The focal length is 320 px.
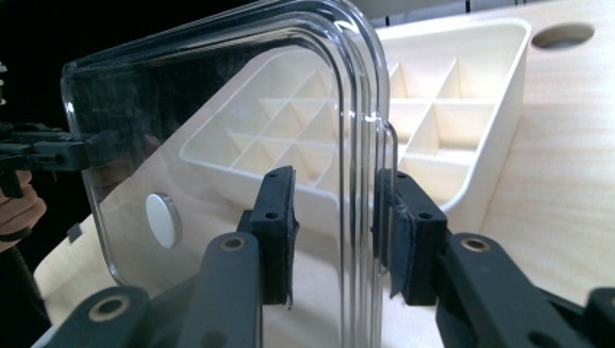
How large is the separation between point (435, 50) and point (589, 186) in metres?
0.165

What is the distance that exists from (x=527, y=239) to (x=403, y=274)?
0.176m

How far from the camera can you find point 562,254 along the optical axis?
0.191m

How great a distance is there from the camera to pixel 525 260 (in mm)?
197

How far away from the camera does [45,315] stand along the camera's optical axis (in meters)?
0.389

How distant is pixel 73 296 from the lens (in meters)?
0.387

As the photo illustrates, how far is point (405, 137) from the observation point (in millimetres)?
302

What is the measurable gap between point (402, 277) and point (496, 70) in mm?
268

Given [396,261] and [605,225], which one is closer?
[396,261]

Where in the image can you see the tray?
(464, 93)

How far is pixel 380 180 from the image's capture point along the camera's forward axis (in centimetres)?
8.8

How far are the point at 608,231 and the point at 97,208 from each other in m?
0.385

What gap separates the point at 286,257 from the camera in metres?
0.074

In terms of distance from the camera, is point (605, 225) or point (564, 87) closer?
point (605, 225)

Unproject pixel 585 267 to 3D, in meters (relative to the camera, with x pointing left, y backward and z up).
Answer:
(-0.162, -0.182, -0.055)

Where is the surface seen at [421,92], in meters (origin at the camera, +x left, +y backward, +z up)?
(-0.120, -0.329, 0.085)

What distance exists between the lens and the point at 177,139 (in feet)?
0.689

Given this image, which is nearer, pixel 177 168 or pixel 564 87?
pixel 177 168
